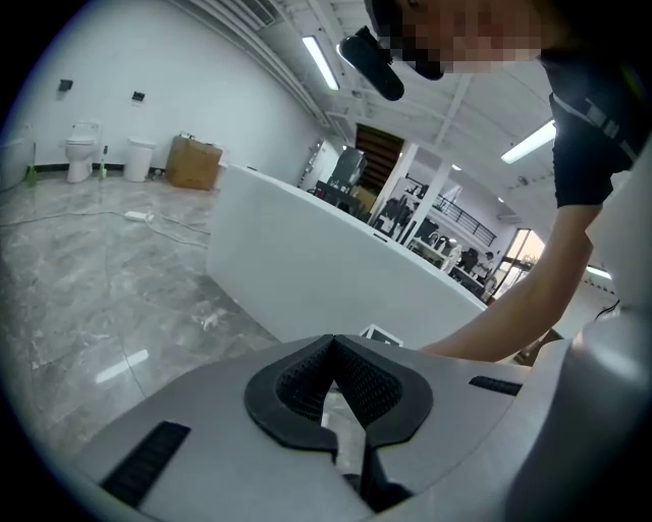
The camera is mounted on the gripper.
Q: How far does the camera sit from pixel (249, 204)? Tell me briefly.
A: Its depth is about 50.9 cm.
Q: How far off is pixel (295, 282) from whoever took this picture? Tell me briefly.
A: Maybe 50.3 cm.
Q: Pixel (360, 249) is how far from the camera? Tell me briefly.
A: 41.0 cm.
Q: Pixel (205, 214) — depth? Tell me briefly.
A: Estimated at 121.3 cm.
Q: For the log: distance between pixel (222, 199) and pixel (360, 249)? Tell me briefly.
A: About 60.7 cm apart.
